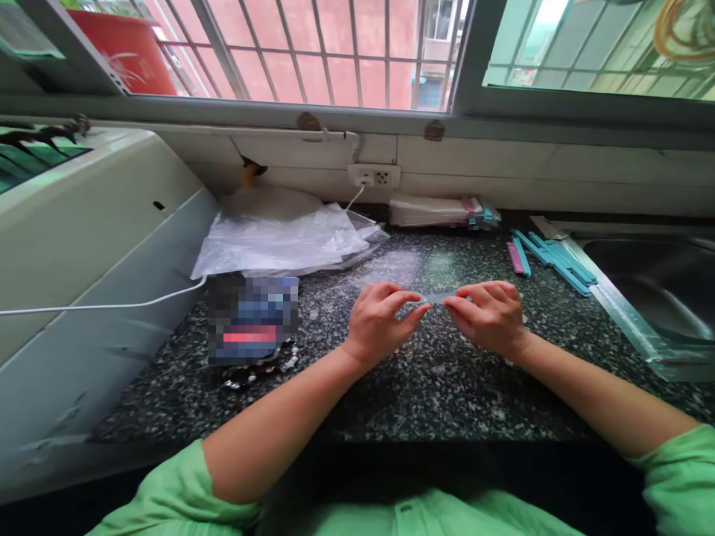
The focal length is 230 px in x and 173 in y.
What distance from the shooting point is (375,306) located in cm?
25.3

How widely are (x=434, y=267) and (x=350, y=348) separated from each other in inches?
10.07

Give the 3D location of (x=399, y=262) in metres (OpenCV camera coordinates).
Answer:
(0.082, -0.015, 0.449)

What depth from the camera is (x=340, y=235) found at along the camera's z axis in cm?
45.9

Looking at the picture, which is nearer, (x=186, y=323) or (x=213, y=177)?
(x=186, y=323)

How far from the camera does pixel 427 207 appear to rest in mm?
490

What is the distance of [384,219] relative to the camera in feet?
1.826

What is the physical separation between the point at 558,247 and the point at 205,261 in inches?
25.88

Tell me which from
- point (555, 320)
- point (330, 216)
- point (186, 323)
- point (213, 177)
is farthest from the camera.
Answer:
point (213, 177)

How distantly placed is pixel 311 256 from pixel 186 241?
0.217m

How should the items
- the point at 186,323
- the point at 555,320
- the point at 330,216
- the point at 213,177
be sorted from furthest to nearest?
the point at 213,177, the point at 330,216, the point at 186,323, the point at 555,320

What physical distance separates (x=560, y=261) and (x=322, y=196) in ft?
1.966

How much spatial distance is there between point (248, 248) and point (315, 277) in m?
0.128

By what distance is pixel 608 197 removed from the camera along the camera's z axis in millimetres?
463

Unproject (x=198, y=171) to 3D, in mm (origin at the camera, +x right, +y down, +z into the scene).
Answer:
(-332, -275, 586)

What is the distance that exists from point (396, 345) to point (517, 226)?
49.0cm

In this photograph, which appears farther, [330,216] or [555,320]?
[330,216]

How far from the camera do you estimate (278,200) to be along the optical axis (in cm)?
57.2

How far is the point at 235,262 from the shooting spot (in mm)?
402

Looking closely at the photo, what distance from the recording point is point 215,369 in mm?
339

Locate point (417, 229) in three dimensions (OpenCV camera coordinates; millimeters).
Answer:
(139, -116, 518)

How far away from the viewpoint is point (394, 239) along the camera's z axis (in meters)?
0.502
